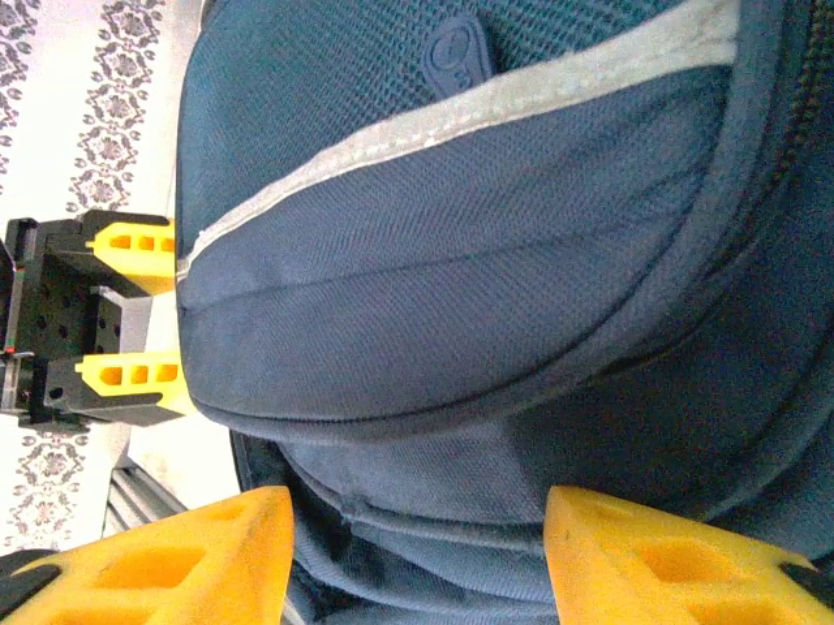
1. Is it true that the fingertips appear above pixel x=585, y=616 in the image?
yes
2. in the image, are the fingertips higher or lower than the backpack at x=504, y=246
lower
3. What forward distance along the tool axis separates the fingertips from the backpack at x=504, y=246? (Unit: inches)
0.6
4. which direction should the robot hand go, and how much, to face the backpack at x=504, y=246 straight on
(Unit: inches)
0.6 to the right, 1.8 up
